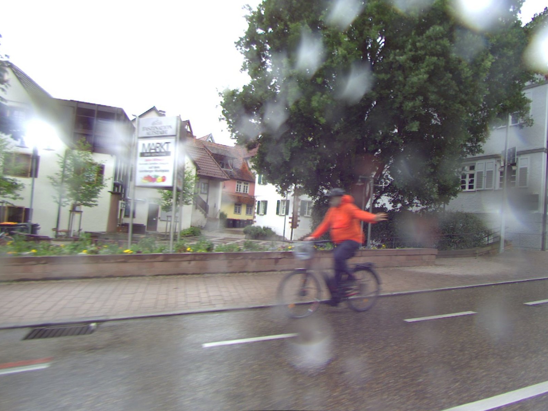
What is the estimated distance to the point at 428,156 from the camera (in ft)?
39.6

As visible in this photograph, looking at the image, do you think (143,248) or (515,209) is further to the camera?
(515,209)

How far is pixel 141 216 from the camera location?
29.0 metres

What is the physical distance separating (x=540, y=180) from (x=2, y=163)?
90.1 ft

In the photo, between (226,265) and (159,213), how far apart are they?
924 inches

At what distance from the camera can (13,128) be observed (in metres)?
10.1

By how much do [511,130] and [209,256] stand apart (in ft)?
50.4

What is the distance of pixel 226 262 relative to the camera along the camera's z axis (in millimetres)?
8111

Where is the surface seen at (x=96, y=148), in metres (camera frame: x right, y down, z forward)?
(-11.86, -3.66, 22.94)

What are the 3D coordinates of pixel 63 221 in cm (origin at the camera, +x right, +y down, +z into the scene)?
(-1370, 99, 2240)

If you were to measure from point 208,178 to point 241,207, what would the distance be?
7807mm

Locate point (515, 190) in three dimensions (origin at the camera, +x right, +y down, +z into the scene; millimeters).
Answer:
(11088, -643, 15109)

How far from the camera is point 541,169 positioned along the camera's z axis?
1449cm

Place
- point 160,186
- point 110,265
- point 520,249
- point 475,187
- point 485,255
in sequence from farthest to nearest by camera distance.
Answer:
1. point 475,187
2. point 520,249
3. point 485,255
4. point 160,186
5. point 110,265

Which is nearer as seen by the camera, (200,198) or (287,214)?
(287,214)

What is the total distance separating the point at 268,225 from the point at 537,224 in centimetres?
2013

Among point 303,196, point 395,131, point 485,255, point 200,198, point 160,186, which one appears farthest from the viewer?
point 200,198

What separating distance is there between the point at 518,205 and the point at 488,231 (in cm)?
262

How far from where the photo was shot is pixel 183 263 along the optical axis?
7868mm

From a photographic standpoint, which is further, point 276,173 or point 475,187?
point 475,187

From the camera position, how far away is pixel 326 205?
557 inches

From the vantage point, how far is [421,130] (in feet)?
36.0

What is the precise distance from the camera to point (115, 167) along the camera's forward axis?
23456mm
